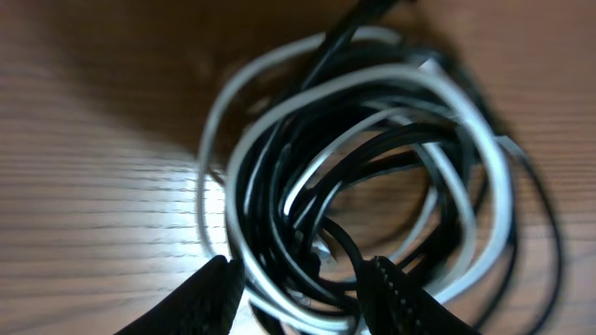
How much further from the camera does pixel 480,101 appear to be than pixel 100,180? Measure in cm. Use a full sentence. Pixel 480,101 is more remote from the camera than pixel 100,180 by 2.3 cm.
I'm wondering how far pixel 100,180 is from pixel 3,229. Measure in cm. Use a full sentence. As the crow flies, pixel 3,229 to pixel 100,180 is 3.9 cm.
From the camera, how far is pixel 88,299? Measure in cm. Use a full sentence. The estimated depth of pixel 88,299 from the camera is 13.2 cm.
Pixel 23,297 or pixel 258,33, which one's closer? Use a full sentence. Out of pixel 258,33 and pixel 23,297, closest to the camera is pixel 258,33.
